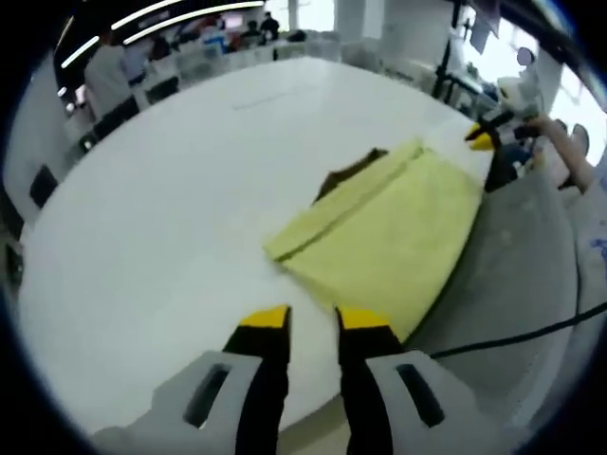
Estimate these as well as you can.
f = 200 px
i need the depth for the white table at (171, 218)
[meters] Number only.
0.256
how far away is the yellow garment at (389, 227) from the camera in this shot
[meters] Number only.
0.239
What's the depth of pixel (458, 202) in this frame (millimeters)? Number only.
268
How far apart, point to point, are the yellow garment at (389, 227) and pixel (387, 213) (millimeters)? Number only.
23
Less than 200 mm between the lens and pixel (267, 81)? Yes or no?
no
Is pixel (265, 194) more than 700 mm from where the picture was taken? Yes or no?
no
